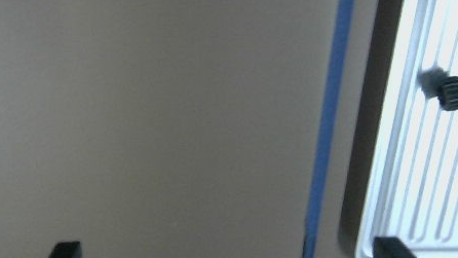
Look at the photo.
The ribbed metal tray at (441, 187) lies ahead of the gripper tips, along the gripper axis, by 0.18 metres.
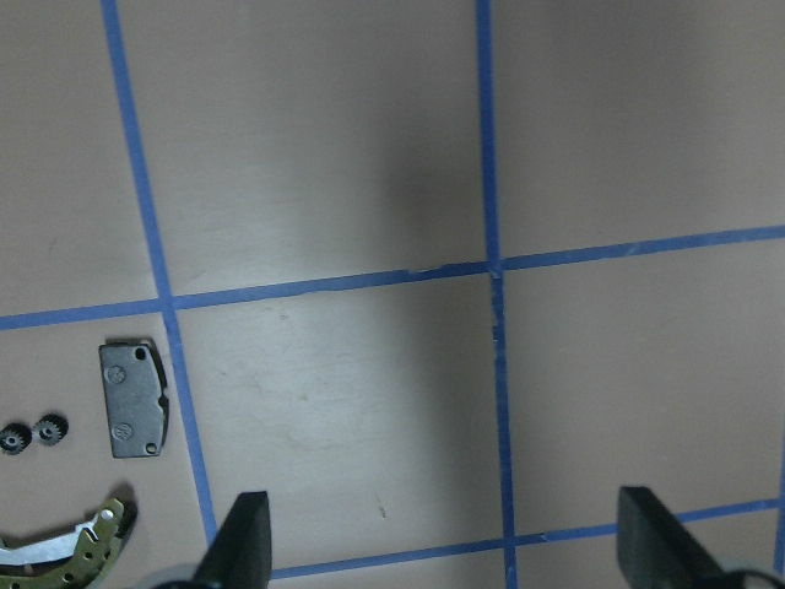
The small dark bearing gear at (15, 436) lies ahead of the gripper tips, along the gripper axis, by 0.25 metres.
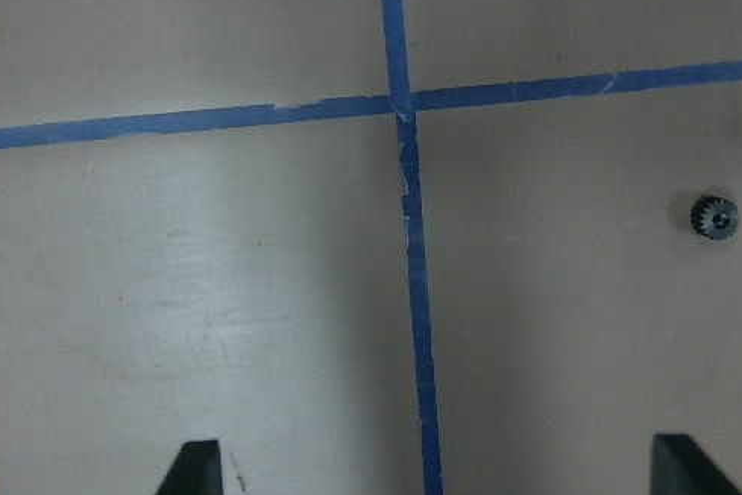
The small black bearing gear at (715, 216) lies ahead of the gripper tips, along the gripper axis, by 0.21 metres.
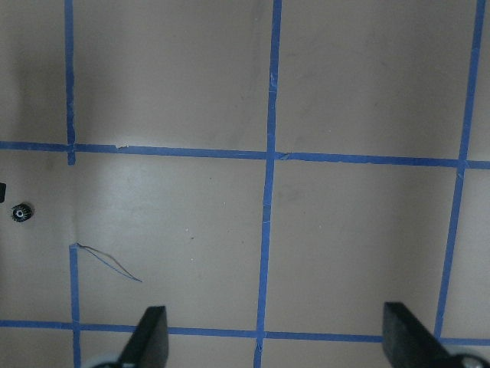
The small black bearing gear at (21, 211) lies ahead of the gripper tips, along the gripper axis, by 0.28 metres.
